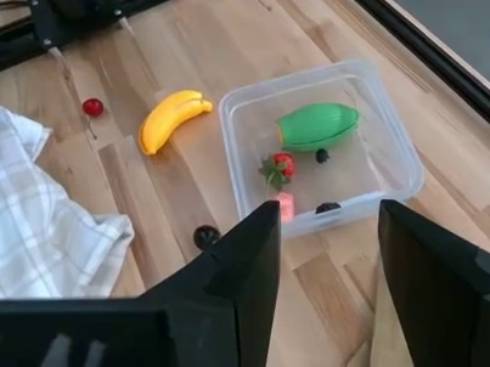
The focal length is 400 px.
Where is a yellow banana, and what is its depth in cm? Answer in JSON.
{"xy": [185, 105], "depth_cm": 47.3}
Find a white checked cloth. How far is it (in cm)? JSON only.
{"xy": [1, 240], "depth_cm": 35.8}
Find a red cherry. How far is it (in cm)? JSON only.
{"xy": [93, 107], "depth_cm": 49.0}
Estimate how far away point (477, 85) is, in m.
0.460
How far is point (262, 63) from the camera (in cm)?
52.7
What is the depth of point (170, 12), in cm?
60.1
